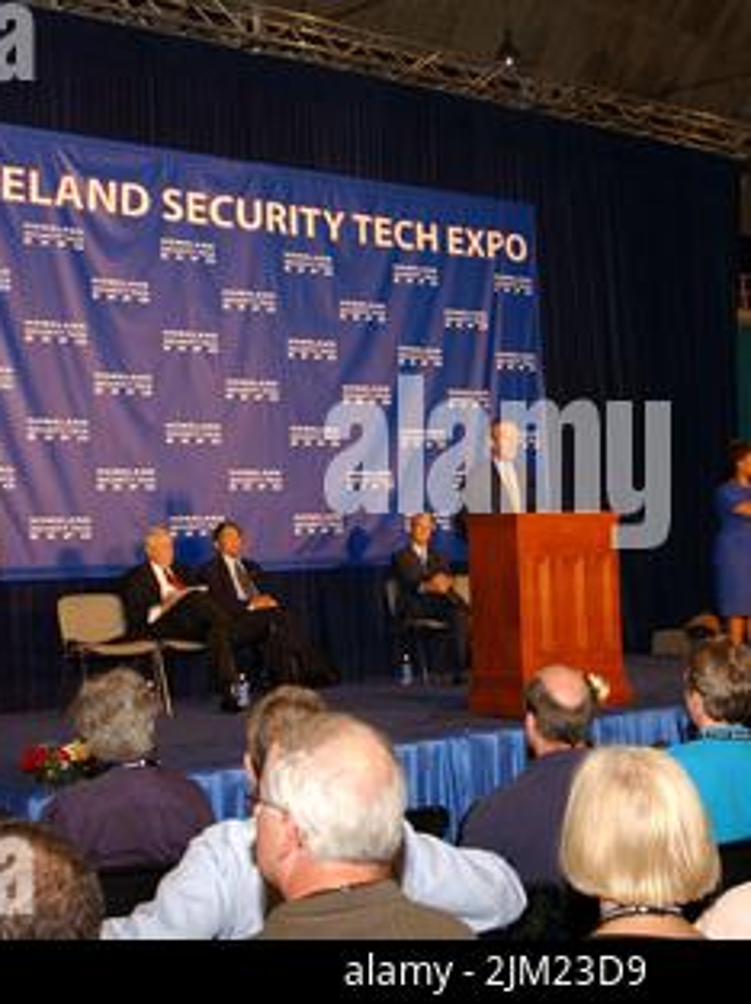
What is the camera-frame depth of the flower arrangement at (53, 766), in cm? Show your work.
Edge pixels: (24, 773), (89, 751)
Physical size parallel to the image plane ≈ 22.4 cm
Size in pixels = √((89 − 24)² + (773 − 751)²) = 69 px
Focal length ≈ 1500 px
Depth = focal length × physical size ÷ size in pixels = 1500 × 22.4 ÷ 69 = 487.0 cm
